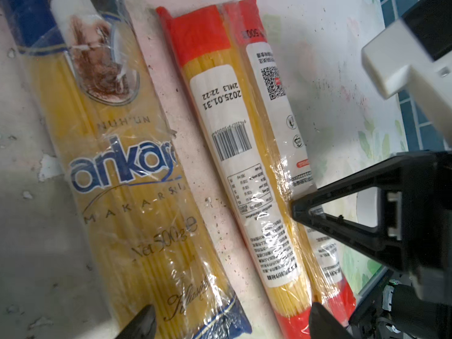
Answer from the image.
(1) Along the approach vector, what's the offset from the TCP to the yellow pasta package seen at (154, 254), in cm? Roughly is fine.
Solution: 2 centimeters
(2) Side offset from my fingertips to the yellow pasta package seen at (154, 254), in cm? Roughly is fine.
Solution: left: 4 centimeters
